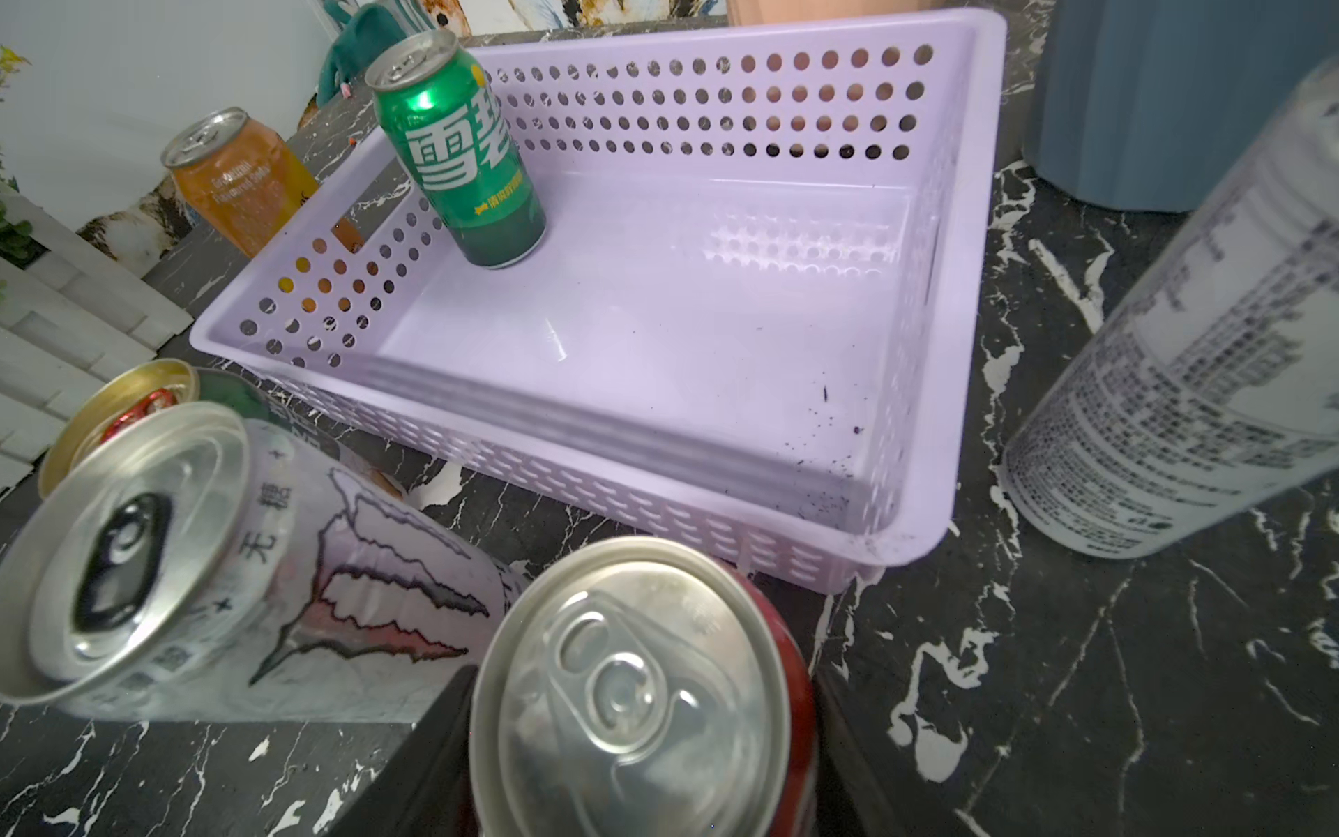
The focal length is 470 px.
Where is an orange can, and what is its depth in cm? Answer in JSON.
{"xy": [244, 181], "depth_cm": 27.4}
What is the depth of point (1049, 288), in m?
0.232
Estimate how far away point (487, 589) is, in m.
0.156
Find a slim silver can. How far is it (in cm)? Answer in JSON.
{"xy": [220, 582], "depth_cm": 8.3}
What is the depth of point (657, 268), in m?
0.301
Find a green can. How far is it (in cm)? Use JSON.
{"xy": [439, 111], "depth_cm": 25.1}
